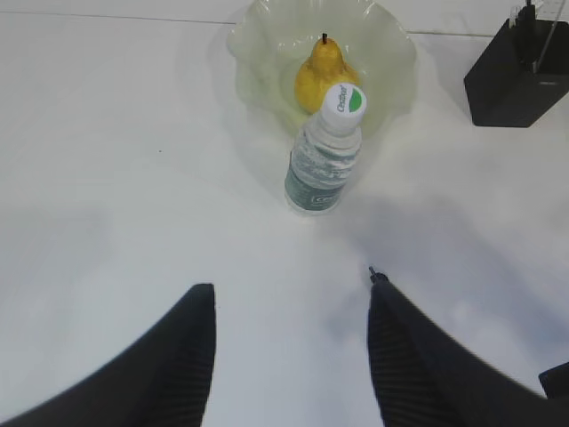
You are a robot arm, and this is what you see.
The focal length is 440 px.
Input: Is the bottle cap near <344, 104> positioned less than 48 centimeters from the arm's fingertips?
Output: yes
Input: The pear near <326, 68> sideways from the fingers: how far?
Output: 4 centimeters to the right
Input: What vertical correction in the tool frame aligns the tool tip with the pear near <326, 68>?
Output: 4 centimeters up
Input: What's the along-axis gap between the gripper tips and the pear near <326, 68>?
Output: ~38 centimeters
